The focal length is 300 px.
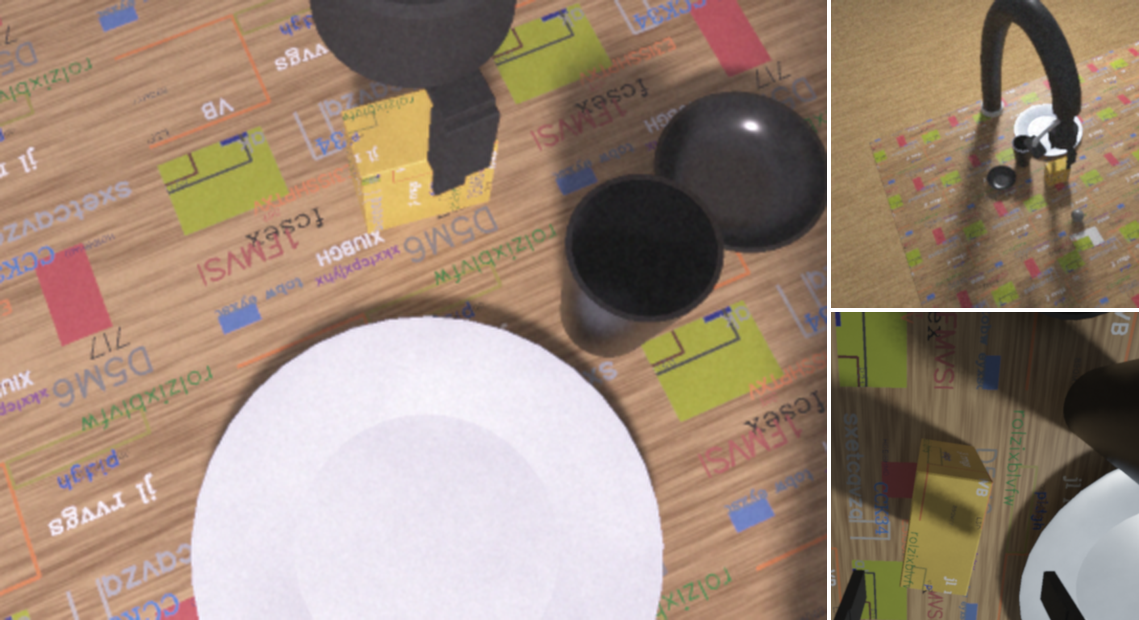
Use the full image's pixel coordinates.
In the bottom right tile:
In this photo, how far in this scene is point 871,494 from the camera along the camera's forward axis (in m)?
0.23

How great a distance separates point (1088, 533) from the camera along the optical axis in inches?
10.21

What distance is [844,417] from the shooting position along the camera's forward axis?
0.684 ft

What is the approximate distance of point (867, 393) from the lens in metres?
0.21

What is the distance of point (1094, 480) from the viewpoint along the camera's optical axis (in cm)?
25.6

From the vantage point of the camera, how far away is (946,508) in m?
0.16

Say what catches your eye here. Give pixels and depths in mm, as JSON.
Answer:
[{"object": "box", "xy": [945, 517], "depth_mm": 160}]

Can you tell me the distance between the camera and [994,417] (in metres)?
0.23

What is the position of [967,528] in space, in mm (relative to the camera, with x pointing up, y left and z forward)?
(-34, 10, 164)

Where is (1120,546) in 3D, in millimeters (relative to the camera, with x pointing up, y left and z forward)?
(-66, -107, 274)

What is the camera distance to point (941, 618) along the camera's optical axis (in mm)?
276
